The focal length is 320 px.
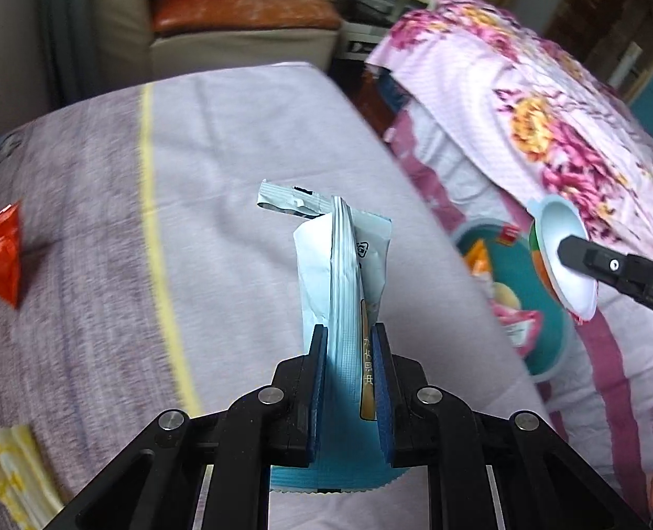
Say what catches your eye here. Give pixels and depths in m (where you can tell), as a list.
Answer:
- yellow wrapper [15,475]
- teal basin [539,344]
- lilac table [230,135]: 0.303 m
- light blue snack wrapper [343,271]: 0.115 m
- cup [558,221]: 0.151 m

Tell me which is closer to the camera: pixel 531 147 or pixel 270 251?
pixel 270 251

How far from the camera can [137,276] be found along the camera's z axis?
0.692 ft

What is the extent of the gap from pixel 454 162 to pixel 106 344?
645 millimetres

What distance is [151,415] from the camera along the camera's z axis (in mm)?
168

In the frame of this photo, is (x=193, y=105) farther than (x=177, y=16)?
No

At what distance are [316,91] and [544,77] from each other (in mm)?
497

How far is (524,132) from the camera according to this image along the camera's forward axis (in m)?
0.422

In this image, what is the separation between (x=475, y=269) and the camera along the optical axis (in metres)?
0.408

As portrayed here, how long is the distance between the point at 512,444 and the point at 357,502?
15.6 centimetres

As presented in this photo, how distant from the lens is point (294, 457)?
0.213 ft

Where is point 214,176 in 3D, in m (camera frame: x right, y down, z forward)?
(-0.102, -0.079, 0.270)

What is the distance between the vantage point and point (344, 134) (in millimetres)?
342

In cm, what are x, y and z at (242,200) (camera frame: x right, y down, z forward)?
(-7.2, -5.4, 26.4)

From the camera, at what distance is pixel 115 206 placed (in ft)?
0.763

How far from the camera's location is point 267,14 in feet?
2.570

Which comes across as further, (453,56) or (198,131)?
(453,56)

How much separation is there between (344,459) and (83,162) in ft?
1.112
